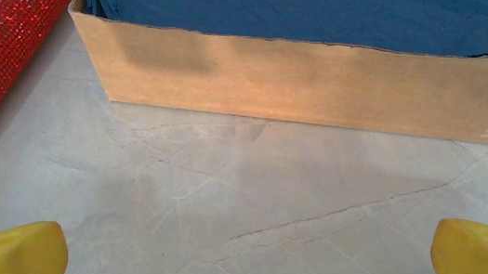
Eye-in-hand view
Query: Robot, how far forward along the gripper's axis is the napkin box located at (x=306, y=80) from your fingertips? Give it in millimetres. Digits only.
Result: 70
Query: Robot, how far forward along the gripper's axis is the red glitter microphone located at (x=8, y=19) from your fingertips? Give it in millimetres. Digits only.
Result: 107
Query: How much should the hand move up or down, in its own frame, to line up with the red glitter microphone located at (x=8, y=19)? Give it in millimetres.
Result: up 32
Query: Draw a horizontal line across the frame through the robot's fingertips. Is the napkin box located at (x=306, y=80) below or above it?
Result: above
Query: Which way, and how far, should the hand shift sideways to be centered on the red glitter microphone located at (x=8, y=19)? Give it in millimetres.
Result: left 114
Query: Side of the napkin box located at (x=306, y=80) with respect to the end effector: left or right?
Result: right
